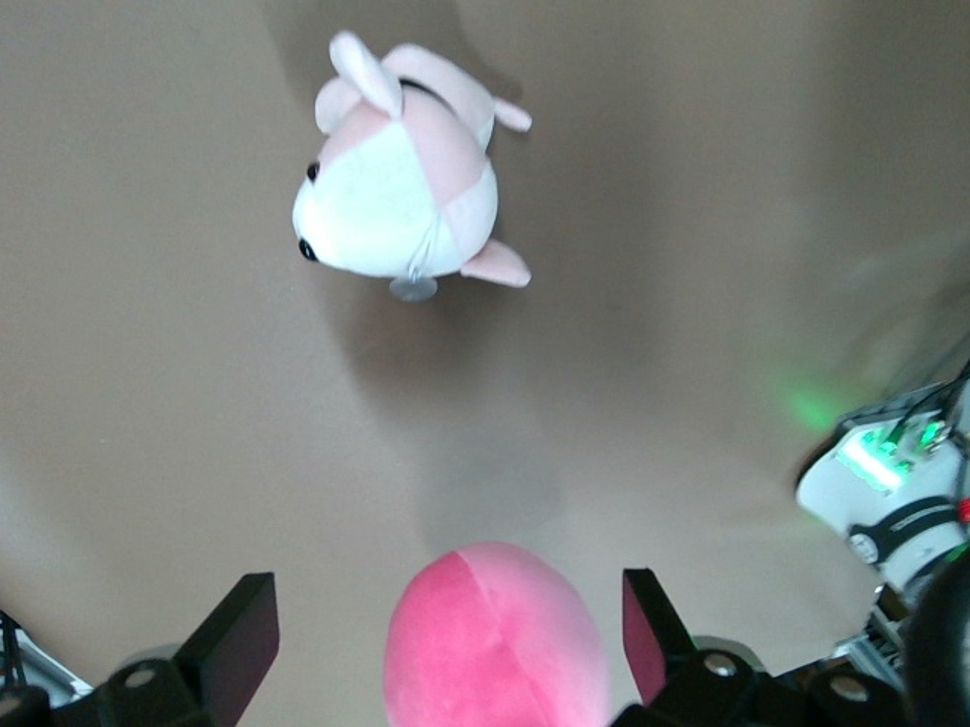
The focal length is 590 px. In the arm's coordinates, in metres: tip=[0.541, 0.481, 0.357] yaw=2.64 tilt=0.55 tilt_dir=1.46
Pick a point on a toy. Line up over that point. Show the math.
Toy: pixel (399, 193)
Spot straight below the gripper: (383, 279)
Gap right in the image ≈ 0.013 m
Gap up in the image ≈ 0.045 m
Image right, in the arm's axes = (cos(yaw), sin(yaw)) = (cos(2.64), sin(2.64)) = (-0.877, 0.481)
Image up, in the arm's axes = (-sin(yaw), cos(yaw)) = (-0.481, -0.877)
Move = gap right × image right + gap up × image up = 0.013 × (-0.877, 0.481) + 0.045 × (-0.481, -0.877) = (-0.033, -0.033) m
Goal = tip + move = (0.541, 0.481) + (-0.033, -0.033) = (0.508, 0.448) m
Distance to move = √((-0.033)² + (-0.033)²) = 0.047 m
Already lined up (within 0.02 m)? 0.047 ≥ 0.02, so no
